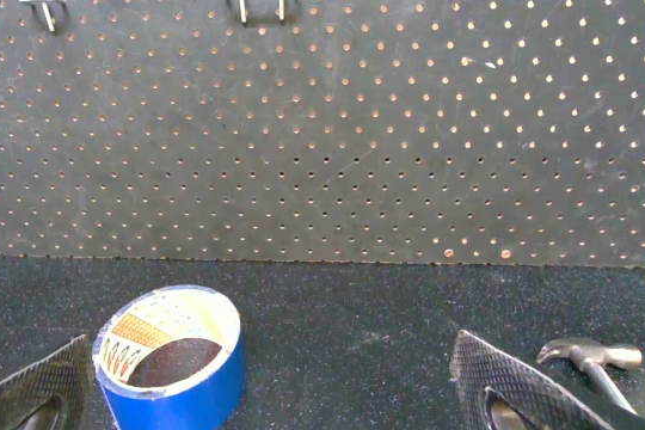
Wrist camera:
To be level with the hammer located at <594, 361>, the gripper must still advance 11.4 cm.
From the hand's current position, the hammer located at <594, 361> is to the right.
